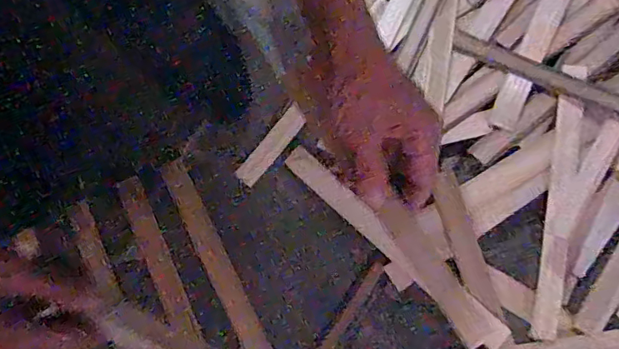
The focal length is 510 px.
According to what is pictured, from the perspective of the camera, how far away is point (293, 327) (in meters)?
0.427

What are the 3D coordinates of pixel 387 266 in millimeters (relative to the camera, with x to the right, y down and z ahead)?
(65, 78, 443)

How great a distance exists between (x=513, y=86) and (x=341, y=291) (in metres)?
0.235

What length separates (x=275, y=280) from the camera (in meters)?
0.435

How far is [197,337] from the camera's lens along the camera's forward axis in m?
0.409

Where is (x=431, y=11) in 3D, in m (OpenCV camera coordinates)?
(0.116, -0.158, 0.501)

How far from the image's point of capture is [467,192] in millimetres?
456

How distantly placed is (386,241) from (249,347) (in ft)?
0.479

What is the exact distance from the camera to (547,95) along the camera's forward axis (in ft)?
1.511

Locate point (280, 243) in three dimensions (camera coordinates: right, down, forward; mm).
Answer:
(-27, 60, 443)

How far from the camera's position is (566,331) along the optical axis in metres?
0.447

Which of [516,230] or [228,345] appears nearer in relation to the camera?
[228,345]

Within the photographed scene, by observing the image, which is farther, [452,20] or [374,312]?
[452,20]

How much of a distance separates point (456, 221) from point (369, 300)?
100 mm

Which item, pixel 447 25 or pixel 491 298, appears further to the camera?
pixel 447 25

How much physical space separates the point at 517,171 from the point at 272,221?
8.50 inches

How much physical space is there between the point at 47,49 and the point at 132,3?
67 millimetres

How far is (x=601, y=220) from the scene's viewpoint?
459mm

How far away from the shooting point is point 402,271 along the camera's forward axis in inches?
17.45

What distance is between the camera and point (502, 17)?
491 millimetres

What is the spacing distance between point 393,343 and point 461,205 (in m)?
0.130
